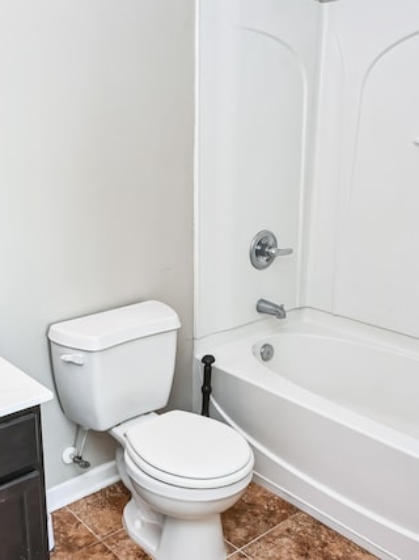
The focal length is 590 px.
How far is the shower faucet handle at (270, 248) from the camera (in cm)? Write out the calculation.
Endpoints: (255, 268), (291, 247)
Physical size ≈ 18.6 cm
Apparent size = sqrt((291 - 255)^2 + (268 - 247)^2) = 42 px
Depth = focal length * physical size / apparent size = 590 * 18.6 / 42 = 261.3 cm
